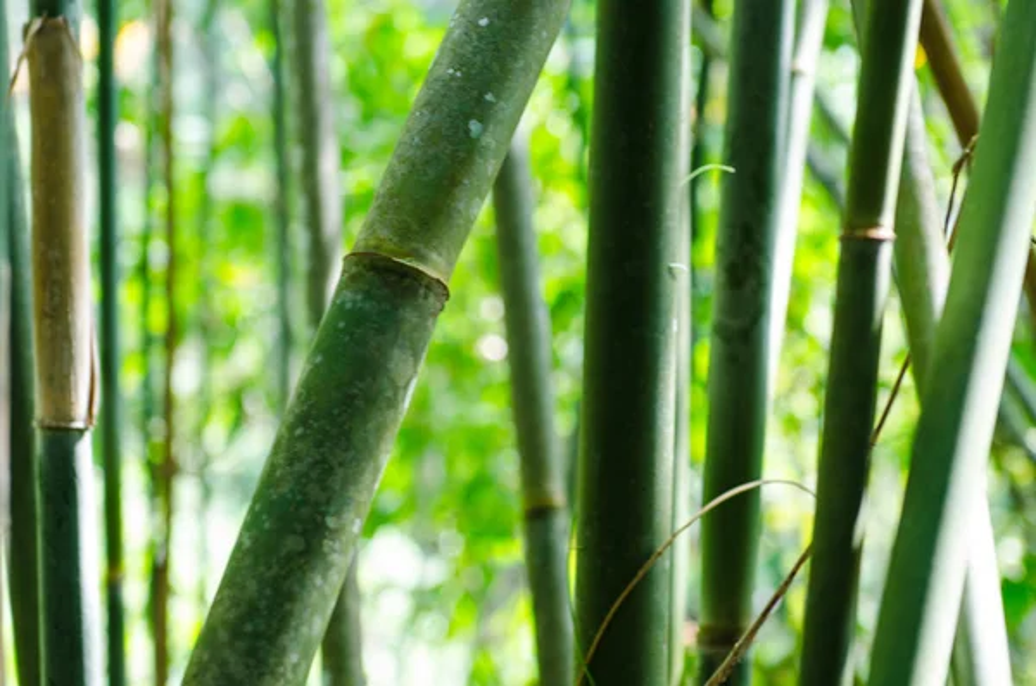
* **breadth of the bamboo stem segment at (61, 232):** 3 cm
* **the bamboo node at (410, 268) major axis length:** 5 cm
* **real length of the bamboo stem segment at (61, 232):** 25 cm
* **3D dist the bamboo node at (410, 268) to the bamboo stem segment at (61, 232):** 30 cm
